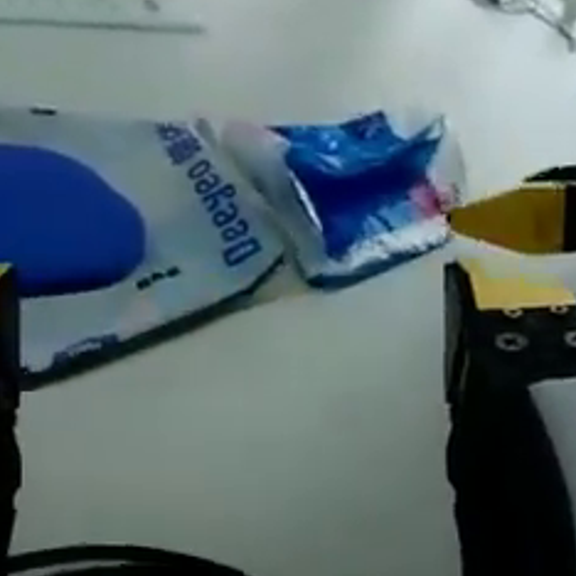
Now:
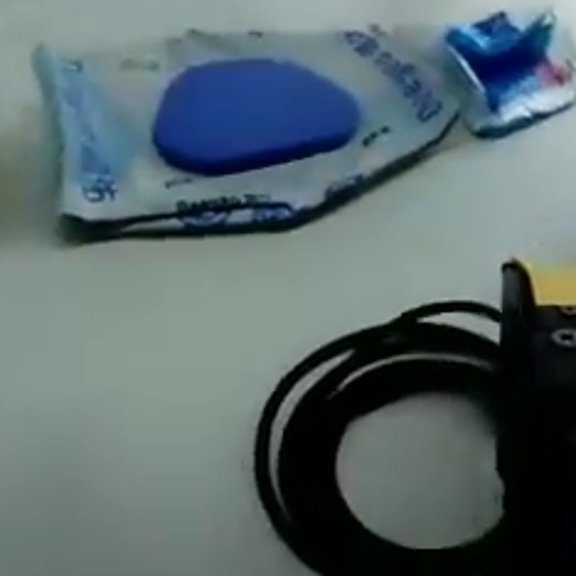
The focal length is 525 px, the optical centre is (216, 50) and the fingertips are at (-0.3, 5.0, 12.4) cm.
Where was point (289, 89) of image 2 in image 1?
[60, 195]
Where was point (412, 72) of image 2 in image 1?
[230, 194]
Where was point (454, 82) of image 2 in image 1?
[284, 213]
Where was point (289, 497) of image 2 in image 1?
out of view
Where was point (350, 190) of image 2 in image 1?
[95, 356]
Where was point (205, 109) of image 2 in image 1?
out of view
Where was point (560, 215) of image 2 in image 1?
[390, 397]
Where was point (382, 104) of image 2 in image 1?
[180, 234]
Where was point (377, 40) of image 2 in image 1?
[199, 141]
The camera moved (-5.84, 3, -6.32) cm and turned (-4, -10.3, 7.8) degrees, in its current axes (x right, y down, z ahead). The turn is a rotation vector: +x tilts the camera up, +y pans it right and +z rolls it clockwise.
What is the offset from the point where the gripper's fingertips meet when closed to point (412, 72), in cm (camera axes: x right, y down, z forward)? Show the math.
Same point in image 1: (230, 194)
Lens distortion: small
Without the rotation = (230, 194) rotated by (4, 10.3, -7.8) degrees = (342, 149)
Disparity in y = 149 - 72 = 77 px
Pixels from centre = 149 - 50 = 99 px
Depth = (focal length × move down - pixels from centre × move ahead) / disparity = (525 × 3 - 99 × (-6.32)) / 77 = (1575 - (-625.68)) / 77 = 2200.68 / 77 = 28.6 cm
Right of the camera ≈ 11.3 cm
Down from the camera ≈ 1.3 cm
From the fingertips = (right, down, depth) - fingertips = (11.3, 1.3, 28.6) - (-0.3, 5.0, 12.4) = (11.6, -3.7, 16.2) cm
Between the fingers? no
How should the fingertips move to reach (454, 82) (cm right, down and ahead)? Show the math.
Same point in image 1: (284, 213)
Lens distortion: large, but it mostly cancels out here
Without the rotation = (284, 213) rotated by (4, 10.3, -7.8) degrees = (401, 162)
Disparity in y = 162 - 82 = 80 px
Pixels from centre = 162 - 50 = 112 px
Depth = (focal length × move down - pixels from centre × move ahead) / disparity = (525 × 3 - 112 × (-6.32)) / 80 = (1575 - (-707.84)) / 80 = 2282.84 / 80 = 28.5 cm
Right of the camera ≈ 14.0 cm
Down from the camera ≈ 1.9 cm
From the fingertips = (right, down, depth) - fingertips = (14.0, 1.9, 28.5) - (-0.3, 5.0, 12.4) = (14.3, -3.1, 16.1) cm
Between the fingers? no
